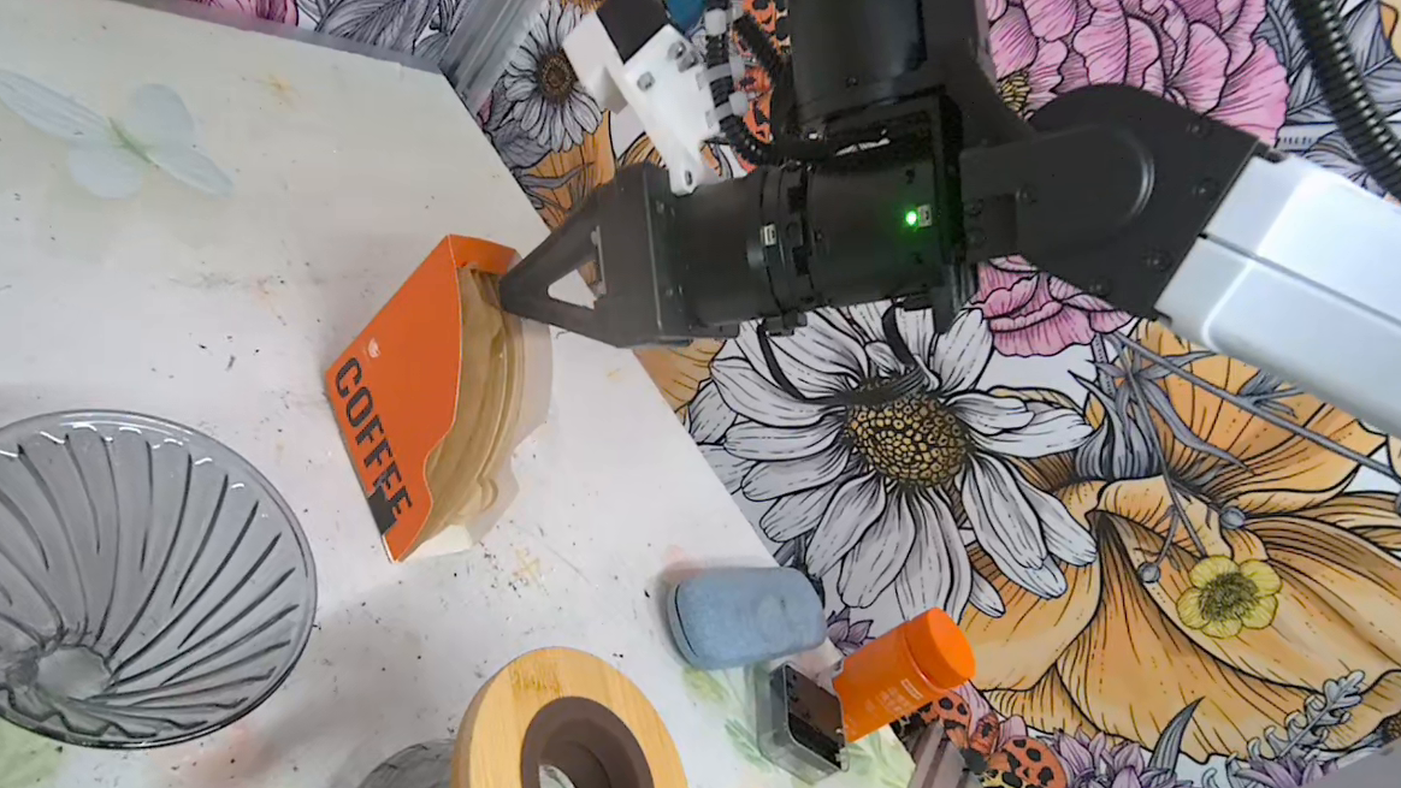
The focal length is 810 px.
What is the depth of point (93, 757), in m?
0.292
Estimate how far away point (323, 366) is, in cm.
46.3
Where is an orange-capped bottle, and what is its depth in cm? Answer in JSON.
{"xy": [916, 663], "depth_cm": 55.5}
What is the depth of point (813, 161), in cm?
32.4
